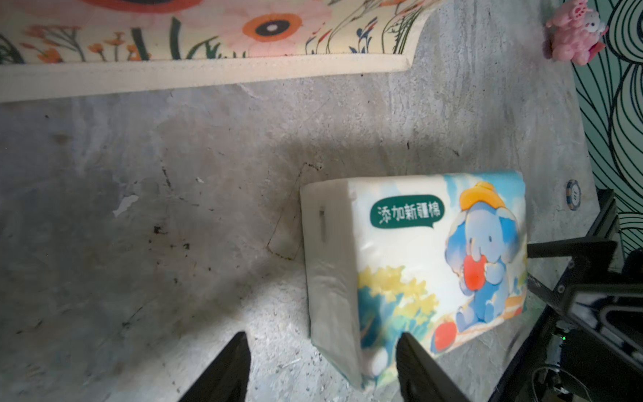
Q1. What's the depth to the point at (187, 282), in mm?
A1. Roughly 121 millimetres from the viewpoint.

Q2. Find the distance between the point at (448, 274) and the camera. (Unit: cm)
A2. About 12.4 centimetres.

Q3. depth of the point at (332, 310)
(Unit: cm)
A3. Maybe 12.1 centimetres.

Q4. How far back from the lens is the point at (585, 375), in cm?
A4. I'd say 24.9 centimetres.

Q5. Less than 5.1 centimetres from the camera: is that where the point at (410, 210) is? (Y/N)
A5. N

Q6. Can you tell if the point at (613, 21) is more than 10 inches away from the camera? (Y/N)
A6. Y

